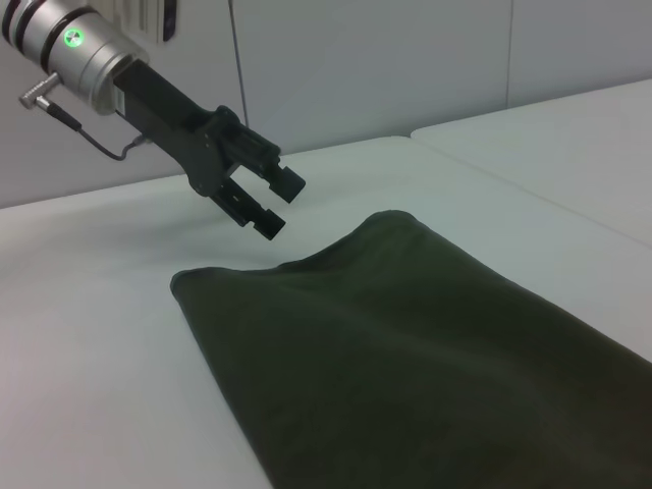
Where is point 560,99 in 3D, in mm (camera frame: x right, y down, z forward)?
(332, -213, 904)

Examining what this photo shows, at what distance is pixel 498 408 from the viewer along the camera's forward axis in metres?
0.32

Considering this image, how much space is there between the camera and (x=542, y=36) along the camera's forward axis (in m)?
0.86

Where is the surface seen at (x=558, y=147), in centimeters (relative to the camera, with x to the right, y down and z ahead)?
(25.9, -11.3, 71.2)

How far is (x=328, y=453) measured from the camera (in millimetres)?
304

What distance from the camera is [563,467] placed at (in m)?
0.28

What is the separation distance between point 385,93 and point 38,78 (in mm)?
410

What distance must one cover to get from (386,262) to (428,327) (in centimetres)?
8.9

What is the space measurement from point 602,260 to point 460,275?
4.39 inches

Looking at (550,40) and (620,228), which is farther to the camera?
(550,40)

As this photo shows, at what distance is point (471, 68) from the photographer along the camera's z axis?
84.3 centimetres

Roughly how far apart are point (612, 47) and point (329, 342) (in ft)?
2.48

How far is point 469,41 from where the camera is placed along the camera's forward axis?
0.82m

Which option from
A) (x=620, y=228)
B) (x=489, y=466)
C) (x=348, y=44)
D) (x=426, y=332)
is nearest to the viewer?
(x=489, y=466)

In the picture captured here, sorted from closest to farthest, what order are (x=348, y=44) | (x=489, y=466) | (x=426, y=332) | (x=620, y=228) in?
1. (x=489, y=466)
2. (x=426, y=332)
3. (x=620, y=228)
4. (x=348, y=44)

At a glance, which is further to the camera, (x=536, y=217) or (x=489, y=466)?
(x=536, y=217)

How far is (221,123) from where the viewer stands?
17.74 inches

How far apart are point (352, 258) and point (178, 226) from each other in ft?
0.67

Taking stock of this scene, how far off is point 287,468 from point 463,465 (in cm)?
8.3

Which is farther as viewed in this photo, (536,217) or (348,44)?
(348,44)

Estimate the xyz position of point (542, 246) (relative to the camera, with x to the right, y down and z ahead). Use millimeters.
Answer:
(168, 0, 496)

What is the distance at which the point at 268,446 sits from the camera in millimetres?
311

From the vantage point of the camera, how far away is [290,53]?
0.74 metres
